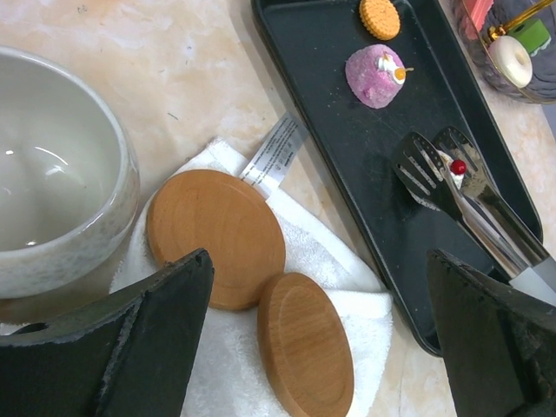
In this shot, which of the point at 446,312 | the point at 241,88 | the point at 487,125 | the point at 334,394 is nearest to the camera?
the point at 446,312

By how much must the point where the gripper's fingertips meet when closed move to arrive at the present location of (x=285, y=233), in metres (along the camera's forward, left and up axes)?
(0.120, 0.010, 0.002)

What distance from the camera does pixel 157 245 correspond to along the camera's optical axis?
0.199 m

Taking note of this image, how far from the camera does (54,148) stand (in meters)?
0.209

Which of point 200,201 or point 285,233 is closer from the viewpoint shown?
point 200,201

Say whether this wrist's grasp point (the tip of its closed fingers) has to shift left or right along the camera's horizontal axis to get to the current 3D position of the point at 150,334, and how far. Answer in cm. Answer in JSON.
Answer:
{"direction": "left", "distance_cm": 4.8}

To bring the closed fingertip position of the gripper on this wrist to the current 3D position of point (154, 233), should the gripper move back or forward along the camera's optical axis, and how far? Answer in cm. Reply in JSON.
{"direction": "forward", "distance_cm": 5.2}

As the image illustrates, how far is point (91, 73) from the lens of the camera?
0.793 feet

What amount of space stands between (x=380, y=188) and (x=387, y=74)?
0.327 feet

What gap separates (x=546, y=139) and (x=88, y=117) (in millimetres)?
566

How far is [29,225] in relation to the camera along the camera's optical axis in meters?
0.206

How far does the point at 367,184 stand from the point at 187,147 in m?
0.153

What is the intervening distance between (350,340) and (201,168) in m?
0.155

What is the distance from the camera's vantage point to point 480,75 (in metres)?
0.447

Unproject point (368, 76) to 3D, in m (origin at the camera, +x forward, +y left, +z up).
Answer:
(0.321, -0.080, 0.116)

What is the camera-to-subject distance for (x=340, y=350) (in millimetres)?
241

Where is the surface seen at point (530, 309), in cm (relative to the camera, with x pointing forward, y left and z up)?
(8.1, -5.9, -2.4)

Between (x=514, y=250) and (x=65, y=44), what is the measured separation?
1.068ft

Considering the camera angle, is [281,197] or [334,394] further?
[281,197]

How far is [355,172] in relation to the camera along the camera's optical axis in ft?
1.041

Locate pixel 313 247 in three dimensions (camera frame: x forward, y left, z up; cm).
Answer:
(27.2, -2.6, -2.8)

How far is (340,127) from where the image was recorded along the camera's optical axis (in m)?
0.322

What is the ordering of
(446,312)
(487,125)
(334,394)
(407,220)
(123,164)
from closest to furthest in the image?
(446,312) → (123,164) → (334,394) → (407,220) → (487,125)

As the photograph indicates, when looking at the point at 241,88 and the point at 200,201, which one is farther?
the point at 241,88

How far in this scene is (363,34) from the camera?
363 millimetres

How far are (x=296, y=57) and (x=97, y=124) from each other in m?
0.199

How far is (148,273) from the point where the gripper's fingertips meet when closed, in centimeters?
9.2
